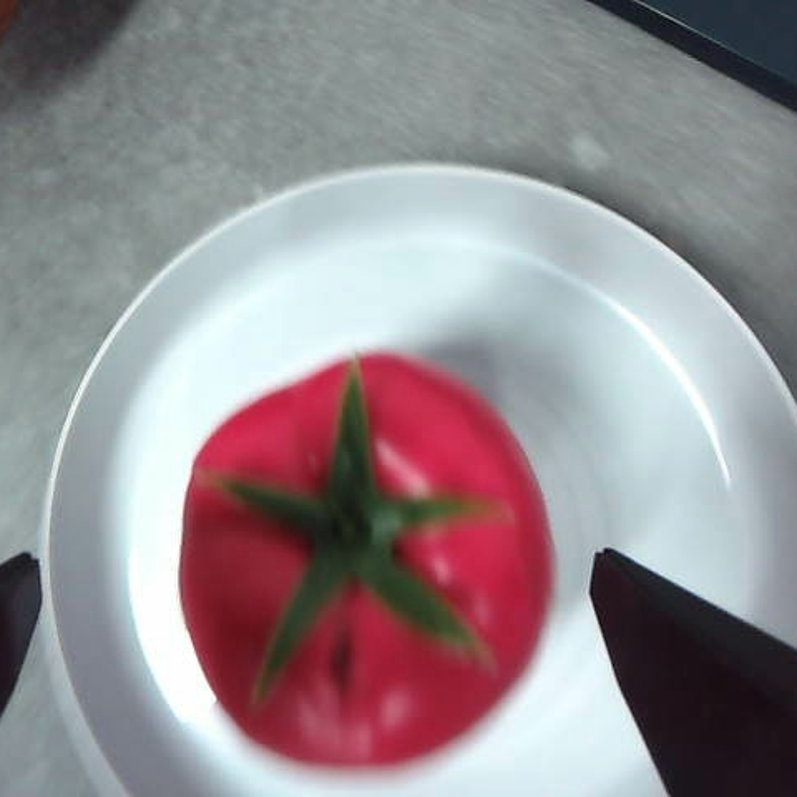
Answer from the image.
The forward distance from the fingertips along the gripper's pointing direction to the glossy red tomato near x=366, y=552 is 1 centimeter.
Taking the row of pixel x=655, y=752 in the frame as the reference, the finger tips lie above it.
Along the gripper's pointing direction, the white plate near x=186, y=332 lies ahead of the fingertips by 9 centimeters.
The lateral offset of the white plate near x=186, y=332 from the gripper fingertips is 4 centimeters left.
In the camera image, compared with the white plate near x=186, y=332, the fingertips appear lower.
